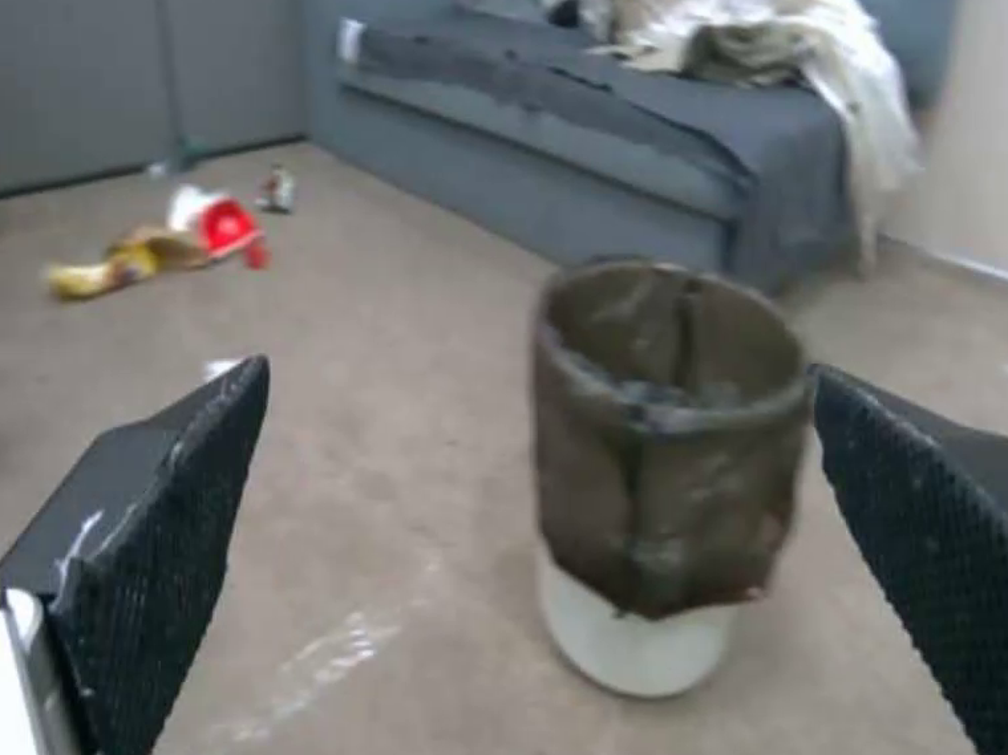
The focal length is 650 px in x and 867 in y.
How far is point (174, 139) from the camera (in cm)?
174.8
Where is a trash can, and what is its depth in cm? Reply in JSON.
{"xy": [664, 466], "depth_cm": 47.1}
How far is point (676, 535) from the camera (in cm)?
49.7
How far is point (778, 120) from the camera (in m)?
1.08
